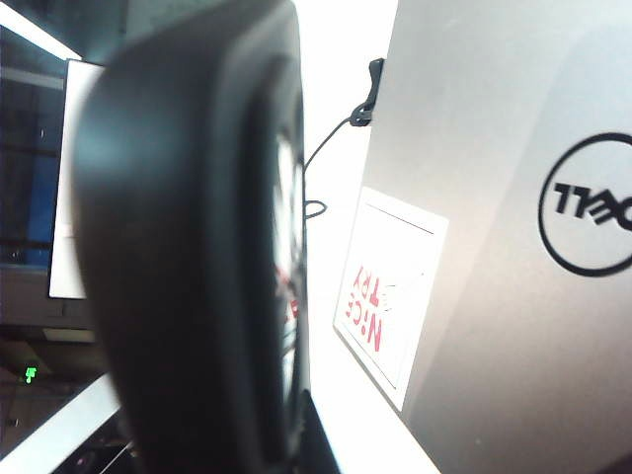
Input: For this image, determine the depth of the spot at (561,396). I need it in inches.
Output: Approx. 5.1 inches
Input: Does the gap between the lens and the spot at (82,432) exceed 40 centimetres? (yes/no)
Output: No
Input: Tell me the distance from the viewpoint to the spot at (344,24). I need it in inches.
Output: Approx. 16.0 inches
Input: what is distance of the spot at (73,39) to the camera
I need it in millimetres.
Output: Approx. 3635 millimetres
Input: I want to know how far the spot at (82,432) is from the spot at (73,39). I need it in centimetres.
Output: Approx. 428.1 centimetres
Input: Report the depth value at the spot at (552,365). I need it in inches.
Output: Approx. 5.3 inches
